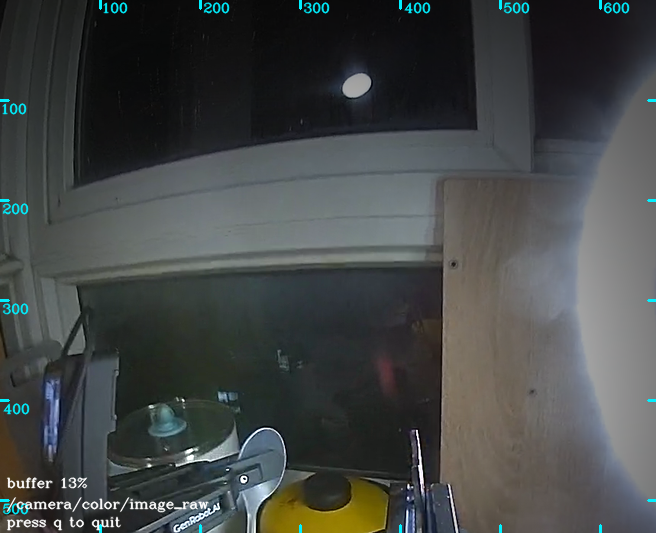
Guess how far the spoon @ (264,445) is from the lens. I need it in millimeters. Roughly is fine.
About 297 millimetres

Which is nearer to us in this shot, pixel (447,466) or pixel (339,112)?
Pixel (447,466)

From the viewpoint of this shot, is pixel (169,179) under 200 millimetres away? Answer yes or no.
No

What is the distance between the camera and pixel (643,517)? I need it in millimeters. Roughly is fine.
About 361 millimetres

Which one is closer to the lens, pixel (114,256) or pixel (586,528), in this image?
Pixel (586,528)

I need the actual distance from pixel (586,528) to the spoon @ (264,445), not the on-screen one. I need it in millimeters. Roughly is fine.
About 361 millimetres

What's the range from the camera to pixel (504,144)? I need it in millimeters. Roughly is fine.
About 445 millimetres

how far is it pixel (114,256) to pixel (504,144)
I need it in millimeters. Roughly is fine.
About 512 millimetres

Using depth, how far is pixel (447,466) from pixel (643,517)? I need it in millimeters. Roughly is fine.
About 230 millimetres

